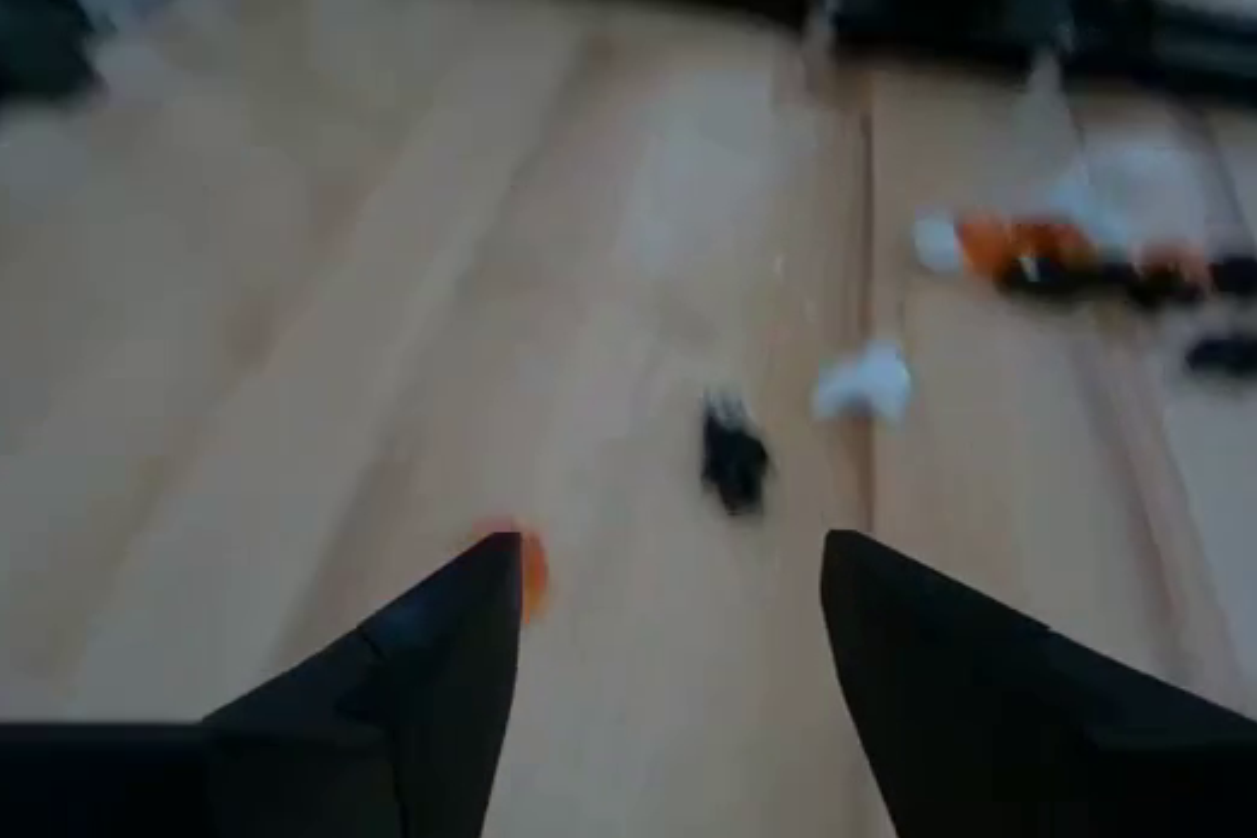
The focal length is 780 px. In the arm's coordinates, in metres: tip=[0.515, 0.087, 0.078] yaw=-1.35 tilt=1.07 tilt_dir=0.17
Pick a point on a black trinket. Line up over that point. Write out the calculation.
Black trinket: pixel (730, 451)
Going straight down, the gripper lands at: (609, 755)
Offset right in the picture ≈ 0.033 m
Offset up in the picture ≈ 0.079 m
Picture right, in the arm's axes = (cos(yaw), sin(yaw)) = (cos(-1.35), sin(-1.35)) = (0.219, -0.976)
Picture up, in the arm's axes = (-sin(yaw), cos(yaw)) = (0.976, 0.219)
Move = offset right × picture right + offset up × picture up = 0.033 × (0.219, -0.976) + 0.079 × (0.976, 0.219) = (0.084, -0.015) m
Target = tip + move = (0.515, 0.087) + (0.084, -0.015) = (0.599, 0.072) m
Distance to move = √(0.084² + (-0.015)²) = 0.085 m
Already lined up (within 0.02 m)? 0.085 ≥ 0.02, so no
